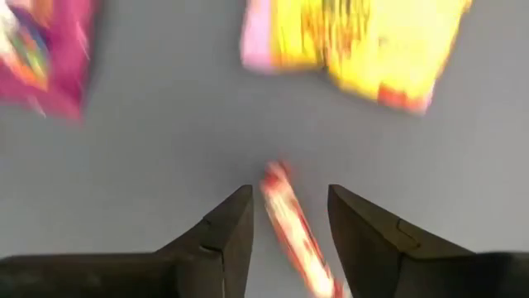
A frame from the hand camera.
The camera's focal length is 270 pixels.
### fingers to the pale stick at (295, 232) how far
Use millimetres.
About 20 millimetres from the pale stick at (295, 232).

